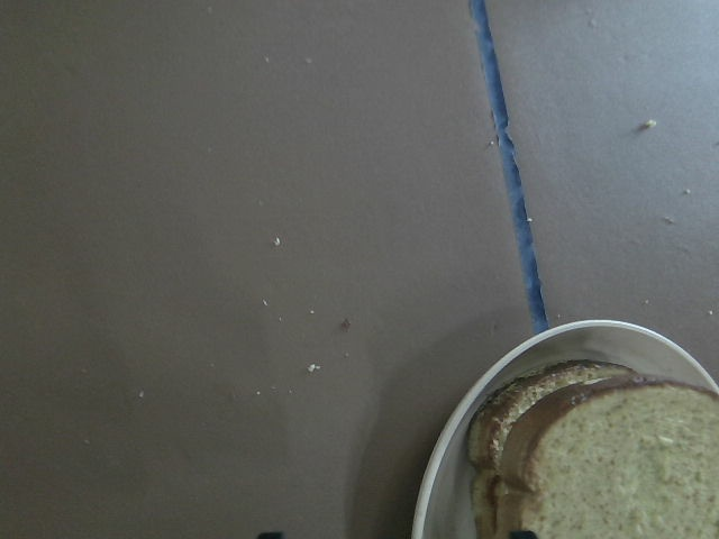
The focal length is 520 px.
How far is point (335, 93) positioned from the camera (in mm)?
247

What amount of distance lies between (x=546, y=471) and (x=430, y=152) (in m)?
0.15

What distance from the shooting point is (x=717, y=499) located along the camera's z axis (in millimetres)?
210

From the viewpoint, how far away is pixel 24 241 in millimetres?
196

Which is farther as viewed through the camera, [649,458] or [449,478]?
[449,478]

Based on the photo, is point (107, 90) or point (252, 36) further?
point (252, 36)

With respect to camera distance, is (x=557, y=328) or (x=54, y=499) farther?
(x=557, y=328)

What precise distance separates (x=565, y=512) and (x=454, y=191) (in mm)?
150

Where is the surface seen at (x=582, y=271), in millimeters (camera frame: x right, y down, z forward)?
(122, -1, 286)

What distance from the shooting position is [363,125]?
25.0 centimetres

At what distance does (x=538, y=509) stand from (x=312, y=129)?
0.598 feet

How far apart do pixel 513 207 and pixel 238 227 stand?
5.63 inches

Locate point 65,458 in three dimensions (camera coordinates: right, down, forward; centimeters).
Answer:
(-10.9, 6.9, 19.2)

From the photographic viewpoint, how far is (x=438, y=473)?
0.747ft

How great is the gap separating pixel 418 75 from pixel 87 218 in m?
0.17

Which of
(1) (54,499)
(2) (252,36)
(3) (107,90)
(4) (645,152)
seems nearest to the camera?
(1) (54,499)

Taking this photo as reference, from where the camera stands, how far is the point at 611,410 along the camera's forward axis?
20.0 centimetres

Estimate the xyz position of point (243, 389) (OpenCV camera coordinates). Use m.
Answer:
(-0.049, 0.048, 0.217)

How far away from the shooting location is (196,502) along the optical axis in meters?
0.21

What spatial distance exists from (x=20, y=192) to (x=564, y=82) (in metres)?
0.28

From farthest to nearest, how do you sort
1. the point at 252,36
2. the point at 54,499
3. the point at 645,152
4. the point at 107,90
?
the point at 645,152, the point at 252,36, the point at 107,90, the point at 54,499

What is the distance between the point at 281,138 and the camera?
235 millimetres

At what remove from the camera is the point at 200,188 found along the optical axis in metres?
0.22
